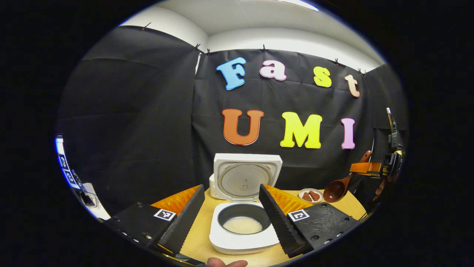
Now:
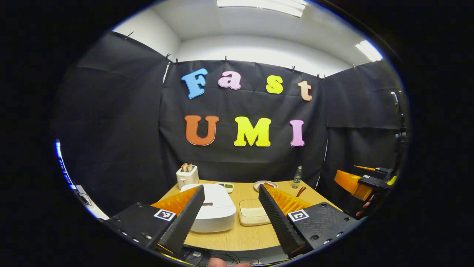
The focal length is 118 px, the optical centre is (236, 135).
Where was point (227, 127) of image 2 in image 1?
[272, 123]
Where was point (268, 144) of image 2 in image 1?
[318, 145]
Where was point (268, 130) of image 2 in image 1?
[319, 129]
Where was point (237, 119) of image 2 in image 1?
[284, 115]
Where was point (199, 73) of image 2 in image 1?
[237, 63]
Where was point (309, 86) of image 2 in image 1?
[355, 81]
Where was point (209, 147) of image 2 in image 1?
[250, 147]
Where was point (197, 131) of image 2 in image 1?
[238, 127]
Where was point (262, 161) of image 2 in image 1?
[311, 165]
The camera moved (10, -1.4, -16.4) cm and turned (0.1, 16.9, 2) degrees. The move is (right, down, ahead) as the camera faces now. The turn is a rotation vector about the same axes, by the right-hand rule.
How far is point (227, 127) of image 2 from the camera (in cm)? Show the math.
In image 1: (272, 123)
Lens distortion: small
With the camera's turn undone = (272, 123) rotated by (-0.1, -16.9, -2) degrees = (236, 123)
Disparity in x = 236 - 227 = 9 px, too small to triangulate
Depth by eye ≈ 104.8 cm
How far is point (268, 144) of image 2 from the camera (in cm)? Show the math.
In image 1: (318, 145)
Lens distortion: too large to triangulate
Depth by eye ≈ 107.4 cm
